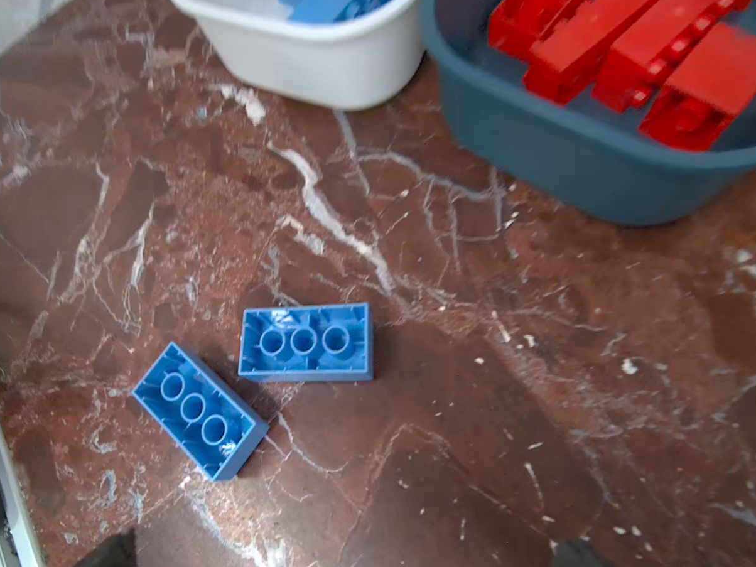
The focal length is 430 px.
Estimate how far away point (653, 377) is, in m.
0.189
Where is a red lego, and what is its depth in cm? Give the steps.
Pixel: (732, 63)
Endpoints: (681, 64), (741, 112)
Size in pixels = √((741 - 681)² + (112 - 64)²) = 77 px
Physical size ≈ 3.2 cm
Distance from the camera = focal length · physical size / size in pixels = 430 · 3.2 / 77 = 17.9 cm
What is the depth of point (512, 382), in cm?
20.1
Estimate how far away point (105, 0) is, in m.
0.358
